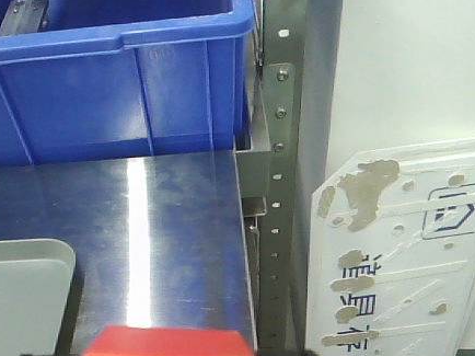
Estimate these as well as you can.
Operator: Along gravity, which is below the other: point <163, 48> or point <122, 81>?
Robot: point <122, 81>
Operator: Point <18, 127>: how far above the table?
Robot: 5.2 centimeters
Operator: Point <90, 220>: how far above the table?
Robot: 0.0 centimeters
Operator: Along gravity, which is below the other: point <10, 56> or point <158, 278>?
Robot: point <158, 278>
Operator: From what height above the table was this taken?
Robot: 30.5 centimeters
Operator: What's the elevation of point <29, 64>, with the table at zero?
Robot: 11.7 centimeters
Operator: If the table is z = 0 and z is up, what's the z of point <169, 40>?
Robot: 12.6 centimeters
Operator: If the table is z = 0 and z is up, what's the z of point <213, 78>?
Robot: 8.0 centimeters
